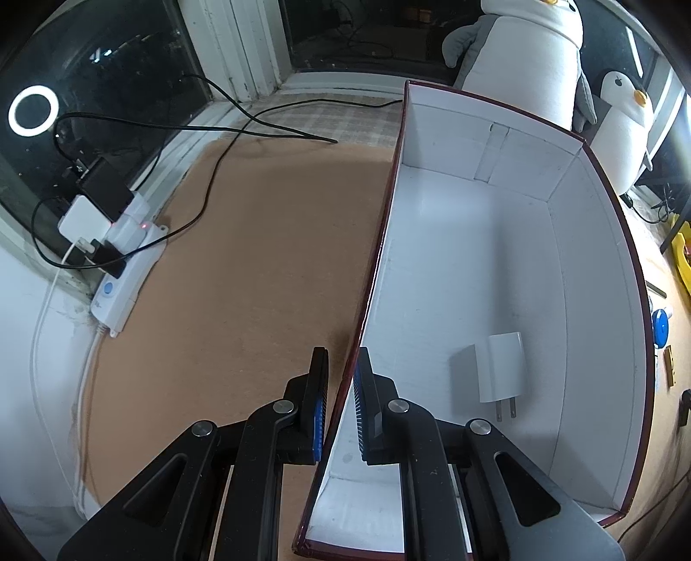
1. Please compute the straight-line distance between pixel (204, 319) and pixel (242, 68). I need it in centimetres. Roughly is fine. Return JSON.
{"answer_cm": 41}
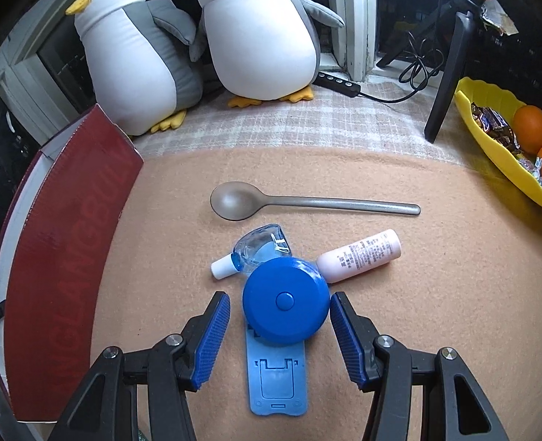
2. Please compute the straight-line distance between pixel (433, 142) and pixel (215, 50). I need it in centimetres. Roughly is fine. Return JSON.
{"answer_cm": 25}
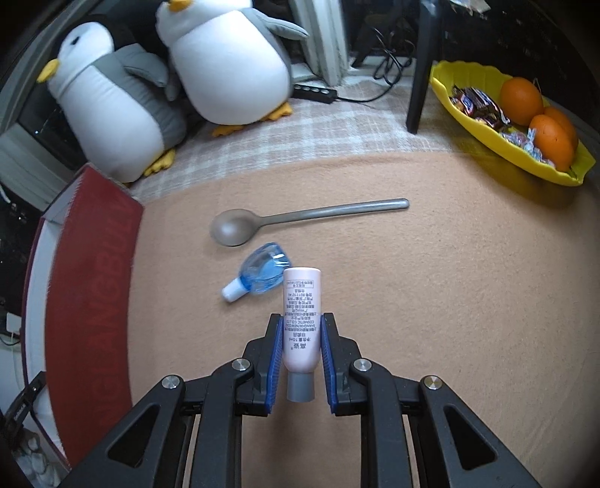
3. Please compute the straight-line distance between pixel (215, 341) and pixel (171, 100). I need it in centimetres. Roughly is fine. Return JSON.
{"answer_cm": 28}
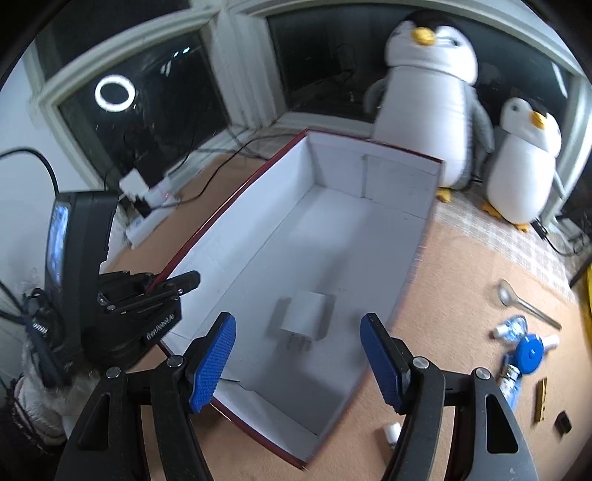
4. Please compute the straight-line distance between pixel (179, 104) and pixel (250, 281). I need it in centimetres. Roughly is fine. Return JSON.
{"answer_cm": 45}
